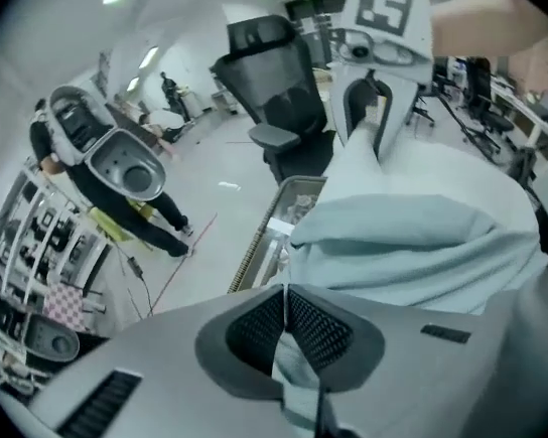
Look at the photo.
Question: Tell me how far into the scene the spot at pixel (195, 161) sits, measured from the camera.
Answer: 2.27 m

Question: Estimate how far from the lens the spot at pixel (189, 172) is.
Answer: 2.12 m

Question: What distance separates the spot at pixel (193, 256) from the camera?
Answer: 1.23 m

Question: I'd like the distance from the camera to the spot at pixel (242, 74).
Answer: 0.50 m

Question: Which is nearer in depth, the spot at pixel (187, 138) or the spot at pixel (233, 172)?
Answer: the spot at pixel (233, 172)

